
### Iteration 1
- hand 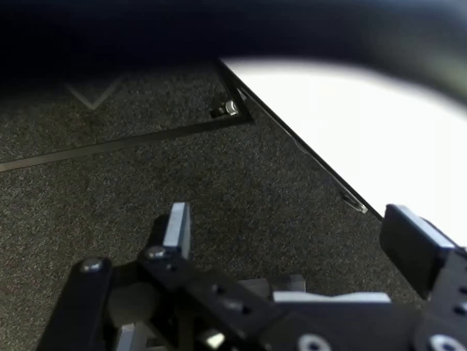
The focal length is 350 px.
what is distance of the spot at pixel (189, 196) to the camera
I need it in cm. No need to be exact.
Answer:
115 cm.

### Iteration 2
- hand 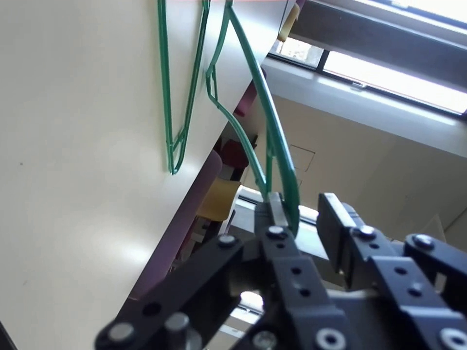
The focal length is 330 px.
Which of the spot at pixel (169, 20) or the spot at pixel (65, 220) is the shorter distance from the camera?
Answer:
Pretty sure it's the spot at pixel (65, 220).
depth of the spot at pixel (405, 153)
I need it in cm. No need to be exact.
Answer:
Roughly 290 cm.
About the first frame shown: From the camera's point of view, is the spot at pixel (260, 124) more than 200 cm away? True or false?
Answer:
False.
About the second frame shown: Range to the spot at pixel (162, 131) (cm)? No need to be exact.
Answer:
The depth is 41 cm.
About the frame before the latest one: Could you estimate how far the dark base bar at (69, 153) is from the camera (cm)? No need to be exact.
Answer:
The dark base bar at (69, 153) sits about 93 cm away.
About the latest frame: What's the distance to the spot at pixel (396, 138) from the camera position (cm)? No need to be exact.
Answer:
The camera is 285 cm from the spot at pixel (396, 138).
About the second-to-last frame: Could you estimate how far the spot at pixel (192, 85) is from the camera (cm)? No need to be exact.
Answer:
109 cm, roughly.
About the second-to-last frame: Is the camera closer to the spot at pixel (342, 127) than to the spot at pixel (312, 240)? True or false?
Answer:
True.
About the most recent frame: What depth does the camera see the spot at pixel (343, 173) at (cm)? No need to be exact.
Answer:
Looks like 318 cm.
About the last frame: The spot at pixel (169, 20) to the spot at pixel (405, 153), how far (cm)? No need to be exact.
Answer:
Around 303 cm.
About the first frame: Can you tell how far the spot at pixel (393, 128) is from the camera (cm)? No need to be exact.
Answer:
I'd estimate 42 cm.
